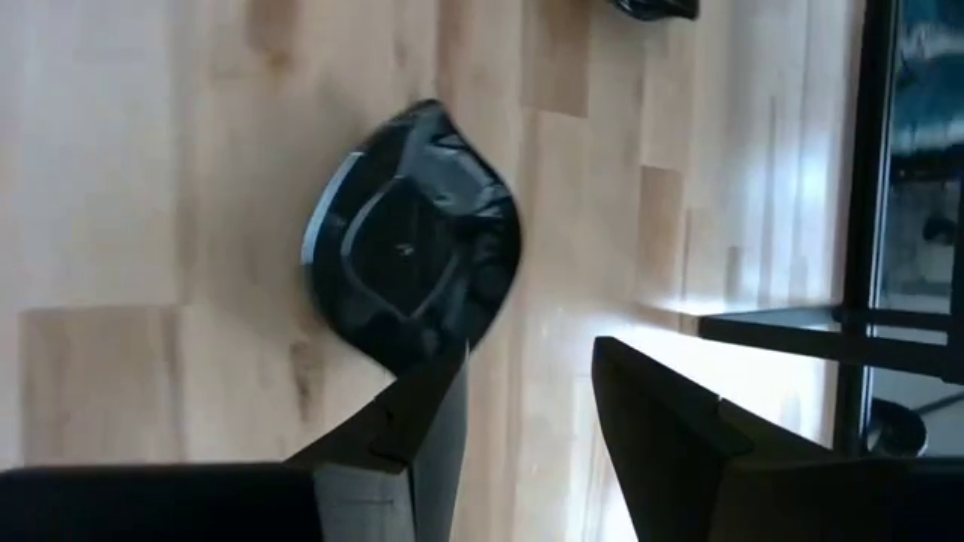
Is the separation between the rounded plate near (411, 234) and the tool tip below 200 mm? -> yes
